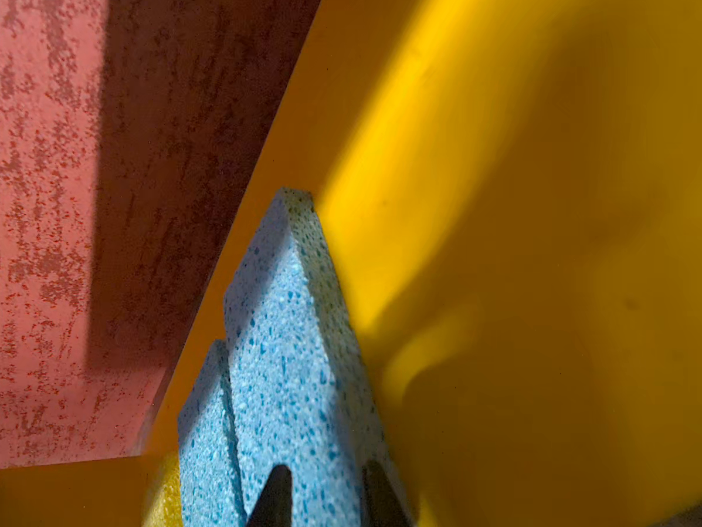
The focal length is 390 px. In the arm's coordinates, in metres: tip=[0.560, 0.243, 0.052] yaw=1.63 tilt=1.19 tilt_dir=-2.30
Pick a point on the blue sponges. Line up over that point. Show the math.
Blue sponges: at (294, 355)
Spot straight below the gripper: (351, 482)
Error right in the picture ≈ -0.028 m
Error up in the picture ≈ 0.029 m
Picture right, in the arm's axes = (cos(yaw), sin(yaw)) = (cos(1.63), sin(1.63)) = (-0.059, 0.998)
Picture up, in the arm's axes = (-sin(yaw), cos(yaw)) = (-0.998, -0.059)
Move = error right × picture right + error up × picture up = -0.028 × (-0.059, 0.998) + 0.029 × (-0.998, -0.059) = (-0.027, -0.030) m
Goal = tip + move = (0.560, 0.243) + (-0.027, -0.030) = (0.533, 0.213) m
Length of the move = √((-0.027)² + (-0.030)²) = 0.040 m
Lined up already (within 0.02 m)? 0.040 ≥ 0.02, so no
